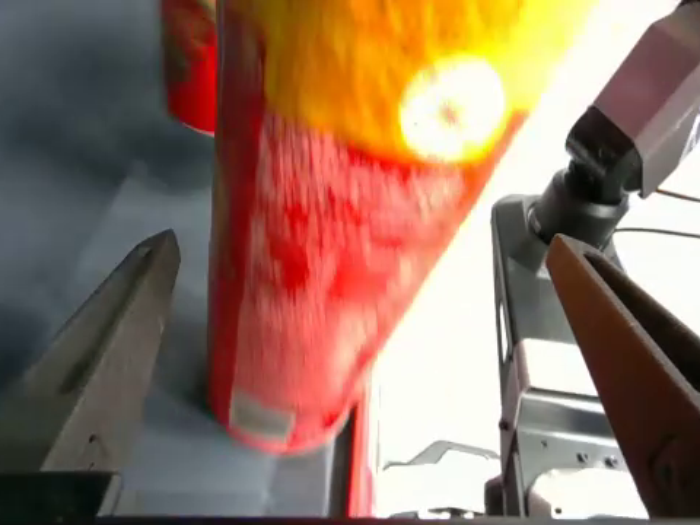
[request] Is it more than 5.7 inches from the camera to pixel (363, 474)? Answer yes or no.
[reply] Yes.
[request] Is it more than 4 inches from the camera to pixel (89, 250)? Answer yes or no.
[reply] Yes.
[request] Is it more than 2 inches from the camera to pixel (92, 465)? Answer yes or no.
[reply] Yes.
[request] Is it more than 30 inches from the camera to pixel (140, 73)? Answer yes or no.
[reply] No.
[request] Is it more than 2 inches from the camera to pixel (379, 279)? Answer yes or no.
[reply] Yes.
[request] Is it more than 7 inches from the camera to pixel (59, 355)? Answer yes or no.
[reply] No.
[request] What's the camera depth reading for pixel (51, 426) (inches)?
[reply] 2.7
